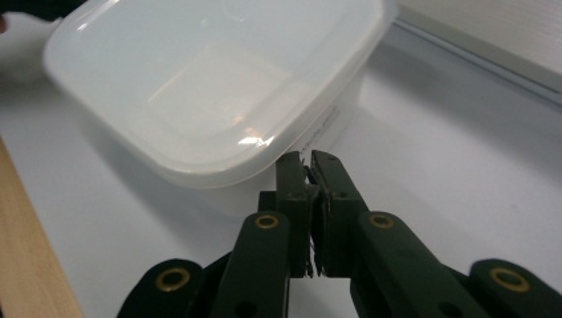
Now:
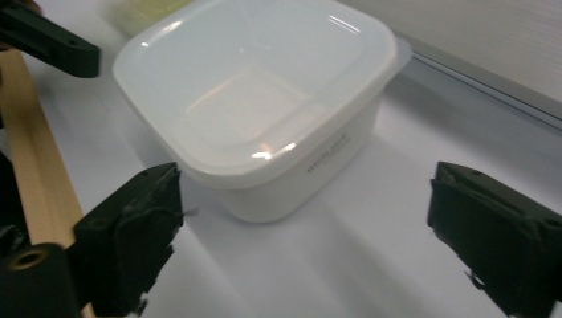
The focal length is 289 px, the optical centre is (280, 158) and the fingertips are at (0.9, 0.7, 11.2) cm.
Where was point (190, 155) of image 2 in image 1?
[162, 154]
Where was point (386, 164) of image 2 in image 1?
[372, 140]
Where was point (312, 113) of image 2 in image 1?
[296, 91]
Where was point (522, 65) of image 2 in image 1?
[510, 30]
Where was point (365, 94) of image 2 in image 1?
[350, 66]
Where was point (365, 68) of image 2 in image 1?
[346, 34]
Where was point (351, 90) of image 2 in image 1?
[333, 61]
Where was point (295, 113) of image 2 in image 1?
[278, 90]
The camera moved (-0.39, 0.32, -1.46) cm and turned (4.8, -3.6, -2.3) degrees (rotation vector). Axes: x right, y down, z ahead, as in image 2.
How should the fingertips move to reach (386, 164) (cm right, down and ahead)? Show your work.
In image 1: (372, 140)
Lens distortion: small
With the camera's turn undone = (372, 140) rotated by (-4.8, 3.6, 2.3) degrees = (392, 168)
Parallax in x = 392 - 386 = 6 px, too small to triangulate
Depth by eye: about 16.9 cm
Right of the camera = (x - centre x) * depth / focal length = (386 - 280) * 16.9 / 289 = 6.2 cm
Down from the camera = (y - centre y) * depth / focal length = (164 - 158) * 16.9 / 289 = 0.4 cm
Offset = (right, down, depth) - fingertips = (6.2, 0.4, 16.9) - (0.9, 0.7, 11.2) = (5.3, -0.3, 5.7) cm
Between the fingers? no
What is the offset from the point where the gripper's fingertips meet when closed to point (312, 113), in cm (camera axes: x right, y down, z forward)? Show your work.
In image 1: (296, 91)
Lens distortion: small
With the camera's turn undone = (296, 91) rotated by (-4.8, 3.6, 2.3) degrees = (316, 117)
Parallax in x = 316 - 312 = 4 px, too small to triangulate
Depth by eye: about 11.6 cm
Right of the camera = (x - centre x) * depth / focal length = (312 - 280) * 11.6 / 289 = 1.3 cm
Down from the camera = (y - centre y) * depth / focal length = (113 - 158) * 11.6 / 289 = -1.8 cm
Offset = (right, down, depth) - fingertips = (1.3, -1.8, 11.6) - (0.9, 0.7, 11.2) = (0.4, -2.5, 0.4) cm
Between the fingers? no
